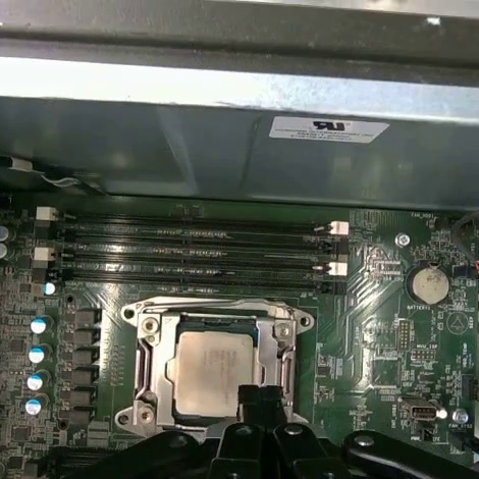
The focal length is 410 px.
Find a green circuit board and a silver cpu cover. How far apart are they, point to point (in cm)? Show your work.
Green circuit board: pixel (380, 349), depth ~ 21.9 cm
Silver cpu cover: pixel (201, 347), depth ~ 20.8 cm
Gap in the image plane ~ 9.6 cm
Depth gap = 21.9 - 20.8 = 1.1 cm
Straight-line distance = sqrt(gap in the image plane**2 + depth gap**2) = sqrt(9.6**2 + 1.1**2) = 9.7 cm
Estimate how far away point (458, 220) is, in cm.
21.1
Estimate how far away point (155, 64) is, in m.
0.070
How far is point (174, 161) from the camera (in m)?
0.156
